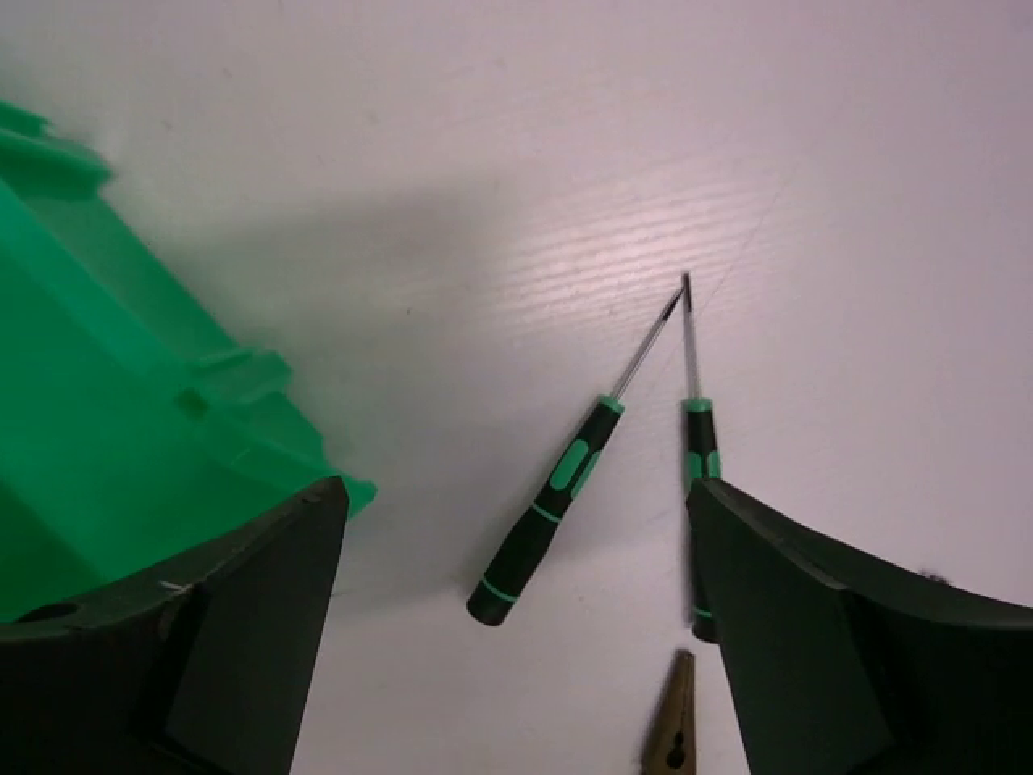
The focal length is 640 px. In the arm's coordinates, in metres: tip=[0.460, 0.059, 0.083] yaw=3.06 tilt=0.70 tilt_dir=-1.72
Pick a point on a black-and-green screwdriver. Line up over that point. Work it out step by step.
Black-and-green screwdriver: pixel (514, 564)
Spot straight below the gripper: (503, 415)
Offset right in the picture ≈ 0.004 m
Offset up in the picture ≈ -0.056 m
Picture right, in the arm's axes = (cos(yaw), sin(yaw)) = (cos(3.06), sin(3.06)) = (-0.997, 0.082)
Picture up, in the arm's axes = (-sin(yaw), cos(yaw)) = (-0.082, -0.997)
Move = offset right · picture right + offset up · picture up = 0.004 · (-0.997, 0.082) + (-0.056) · (-0.082, -0.997) = (0.001, 0.056) m
Target = tip + move = (0.460, 0.059) + (0.001, 0.056) = (0.461, 0.115) m
Distance to move = √(0.001² + 0.056²) = 0.056 m
Lined up before the move (within 0.02 m)? 0.056 ≥ 0.02, so no
